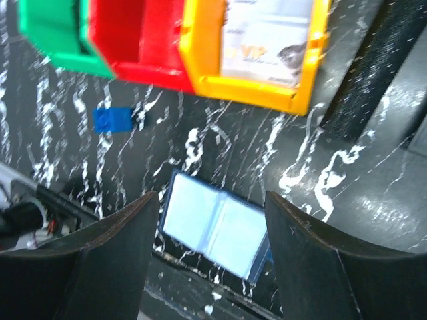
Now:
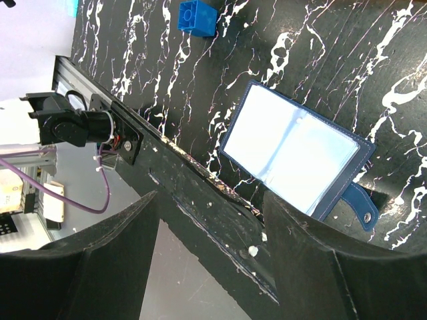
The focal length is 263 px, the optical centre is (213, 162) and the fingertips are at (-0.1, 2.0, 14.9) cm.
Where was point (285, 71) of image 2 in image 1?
[202, 161]
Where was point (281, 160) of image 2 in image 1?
[215, 234]
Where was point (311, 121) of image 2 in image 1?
[231, 202]
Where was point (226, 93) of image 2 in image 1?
[154, 179]
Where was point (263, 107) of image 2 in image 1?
[190, 191]
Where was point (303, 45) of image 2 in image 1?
[211, 140]
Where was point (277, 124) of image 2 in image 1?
[204, 205]
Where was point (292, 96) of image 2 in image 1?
[211, 181]
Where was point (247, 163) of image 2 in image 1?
[186, 238]
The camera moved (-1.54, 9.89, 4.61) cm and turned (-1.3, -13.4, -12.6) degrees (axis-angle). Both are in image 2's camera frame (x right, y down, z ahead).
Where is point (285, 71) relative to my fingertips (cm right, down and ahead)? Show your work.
Same point in image 1: (202, 161)
Lens distortion: small
With the camera's turn undone = (202, 161) rotated by (1.3, 13.4, 12.6) degrees = (265, 159)
Disparity in y = 159 − 71 = 88 px
Pixels from centre = 159 − 162 = -3 px
Depth = (focal length × move down − pixels from centre × move ahead) / disparity = (263 × 9.89 − (-3) × 4.61) / 88 = (2601.07 − (-13.83)) / 88 = 2614.9 / 88 = 29.7 cm
Right of the camera = (x − centre x) × depth / focal length = (285 − 213) × 29.7 / 263 = 8.1 cm
Down from the camera = (y − centre y) × depth / focal length = (71 − 162) × 29.7 / 263 = -10.3 cm
Offset = (right, down, depth) − fingertips = (8.1, -10.3, 29.7) − (-0.1, 2.0, 14.9) = (8.2, -12.3, 14.8) cm
Between the fingers? no
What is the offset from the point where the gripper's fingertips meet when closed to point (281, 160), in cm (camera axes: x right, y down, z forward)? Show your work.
Same point in image 1: (215, 234)
Lens distortion: small
With the camera's turn undone = (215, 234) rotated by (1.3, 13.4, 12.6) degrees = (261, 235)
Disparity in y = 235 − 160 = 75 px
Pixels from centre = 235 − 162 = 73 px
Depth = (focal length × move down − pixels from centre × move ahead) / disparity = (263 × 9.89 − 73 × 4.61) / 75 = (2601.07 − 336.53) / 75 = 2264.54 / 75 = 30.2 cm
Right of the camera = (x − centre x) × depth / focal length = (281 − 213) × 30.2 / 263 = 7.8 cm
Down from the camera = (y − centre y) × depth / focal length = (160 − 162) × 30.2 / 263 = -0.2 cm
Offset = (right, down, depth) − fingertips = (7.8, -0.2, 30.2) − (-0.1, 2.0, 14.9) = (7.9, -2.2, 15.3) cm
Between the fingers? no
